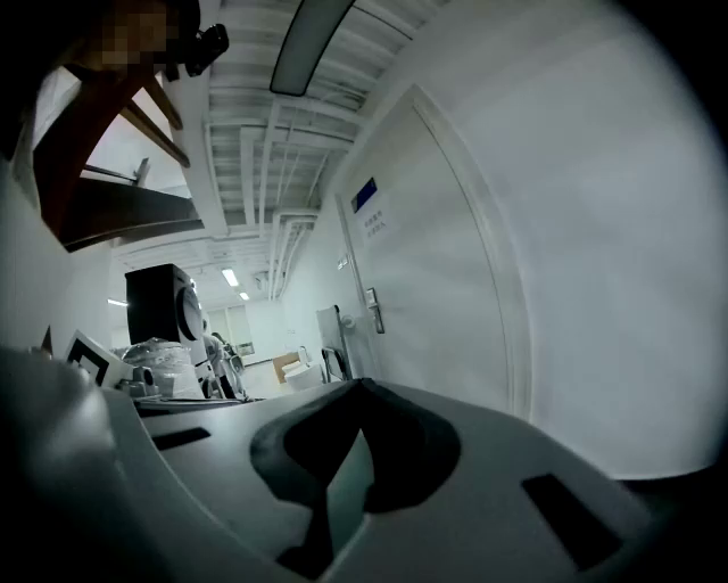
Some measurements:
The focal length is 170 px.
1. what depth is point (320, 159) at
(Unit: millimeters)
1427 mm
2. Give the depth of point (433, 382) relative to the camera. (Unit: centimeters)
85.8 cm
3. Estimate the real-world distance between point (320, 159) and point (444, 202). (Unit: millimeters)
1427 mm
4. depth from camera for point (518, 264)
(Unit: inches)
18.8 in
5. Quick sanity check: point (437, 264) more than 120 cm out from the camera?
nope
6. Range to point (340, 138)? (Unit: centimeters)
106.6 cm
